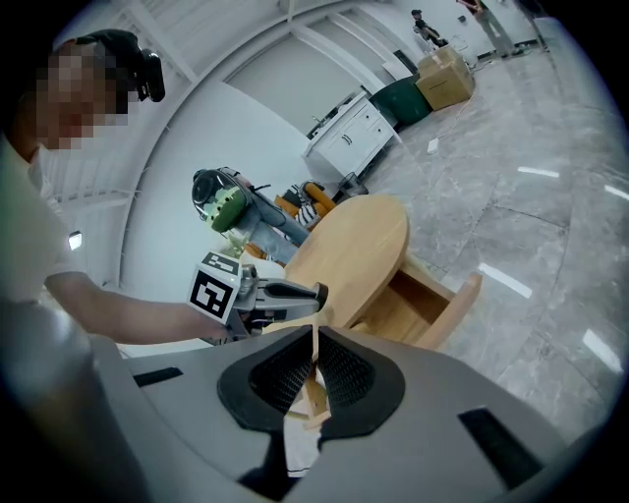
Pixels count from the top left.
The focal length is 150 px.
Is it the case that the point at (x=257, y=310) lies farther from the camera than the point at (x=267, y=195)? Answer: No
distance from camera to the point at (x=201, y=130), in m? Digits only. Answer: 1.32
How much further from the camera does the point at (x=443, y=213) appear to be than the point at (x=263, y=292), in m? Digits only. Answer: 0.42
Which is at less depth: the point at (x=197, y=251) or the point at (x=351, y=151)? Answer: point at (x=351, y=151)
